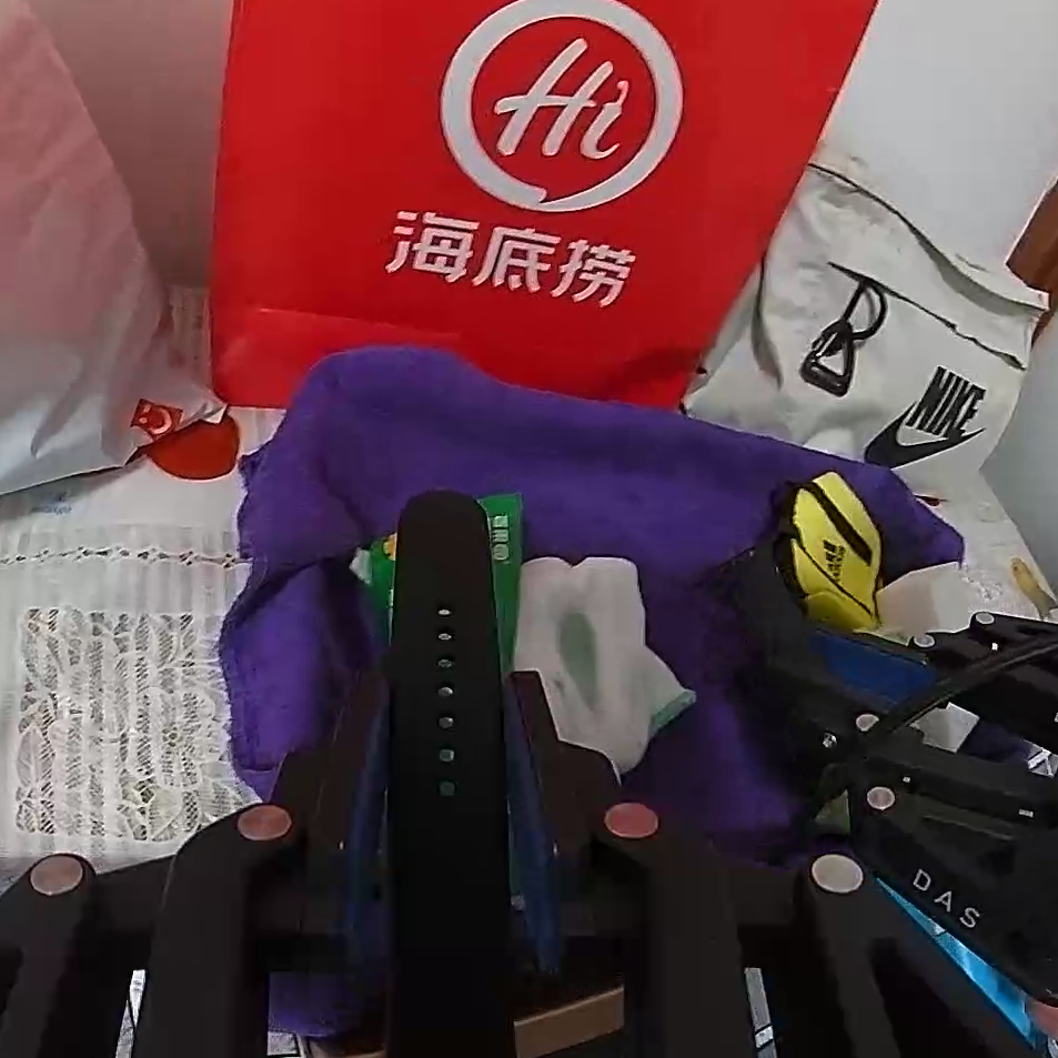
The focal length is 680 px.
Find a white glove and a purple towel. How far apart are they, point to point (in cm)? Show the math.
White glove: pixel (598, 648), depth ≈ 21.0 cm
Purple towel: pixel (621, 460), depth ≈ 29.8 cm
Difference in the image plane ≈ 7.4 cm
Depth difference = 29.8 - 21.0 = 8.8 cm
Straight-line distance = √(difference in the image plane² + depth difference²) = √(7.4² + 8.8²) = 11.5 cm
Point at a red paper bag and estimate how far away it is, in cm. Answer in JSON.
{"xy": [543, 82], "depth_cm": 18.9}
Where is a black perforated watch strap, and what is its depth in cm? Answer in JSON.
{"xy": [449, 637], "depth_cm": 12.8}
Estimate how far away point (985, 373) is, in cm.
33.9
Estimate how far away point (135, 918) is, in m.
0.064
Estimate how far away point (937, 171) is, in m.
0.399
